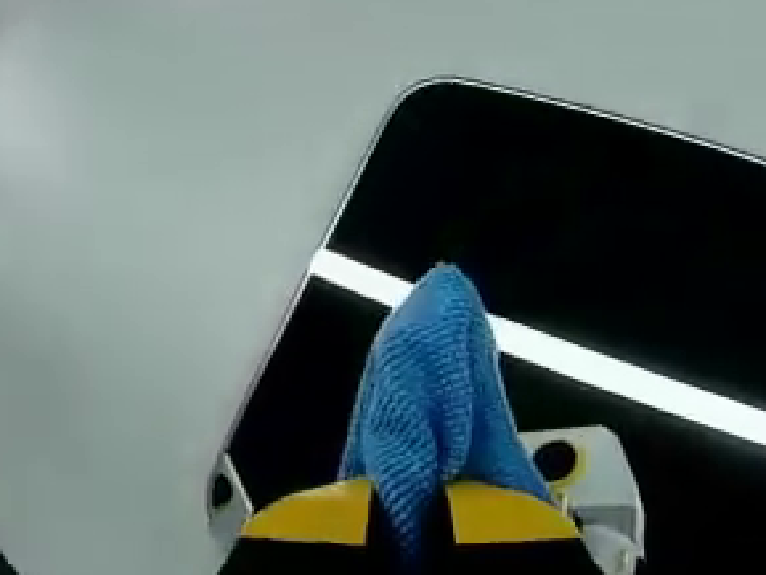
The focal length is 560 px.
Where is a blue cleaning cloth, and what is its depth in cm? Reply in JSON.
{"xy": [433, 417], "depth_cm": 10.5}
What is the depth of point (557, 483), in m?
0.117
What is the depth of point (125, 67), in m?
0.248
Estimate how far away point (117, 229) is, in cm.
20.4
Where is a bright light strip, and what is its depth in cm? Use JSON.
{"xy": [520, 343], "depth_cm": 13.9}
